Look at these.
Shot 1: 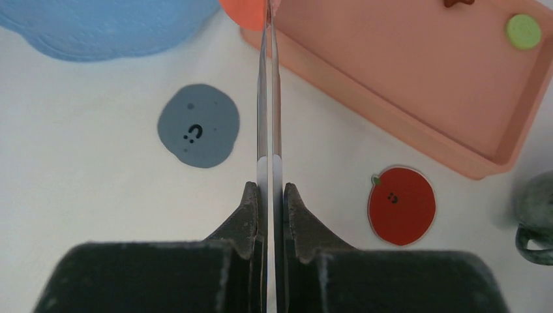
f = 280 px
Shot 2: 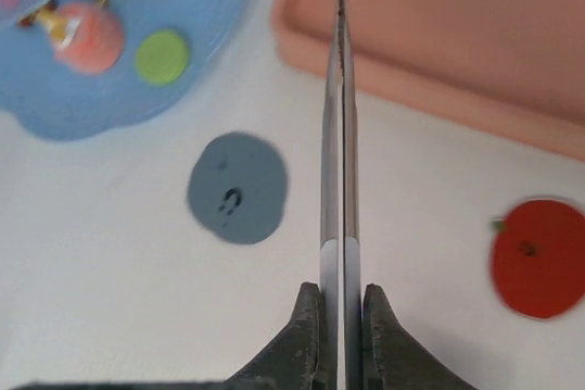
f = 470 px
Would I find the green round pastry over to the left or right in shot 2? Left
